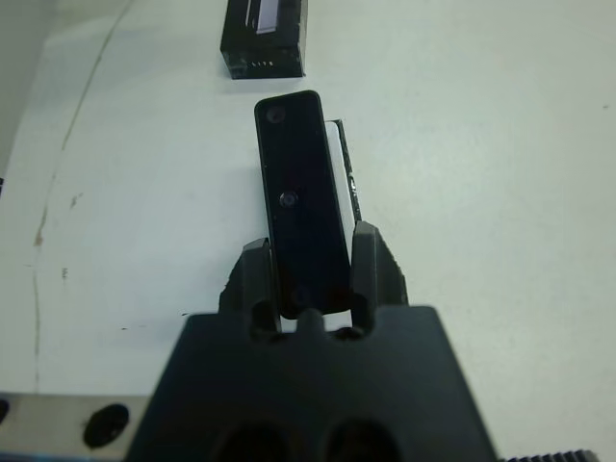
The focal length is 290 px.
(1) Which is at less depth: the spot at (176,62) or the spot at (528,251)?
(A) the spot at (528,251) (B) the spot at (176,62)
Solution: (A)
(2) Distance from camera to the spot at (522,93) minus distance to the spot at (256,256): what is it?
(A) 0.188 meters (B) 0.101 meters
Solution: (B)
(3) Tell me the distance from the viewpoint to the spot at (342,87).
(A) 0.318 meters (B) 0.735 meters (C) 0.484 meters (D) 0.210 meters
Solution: (D)
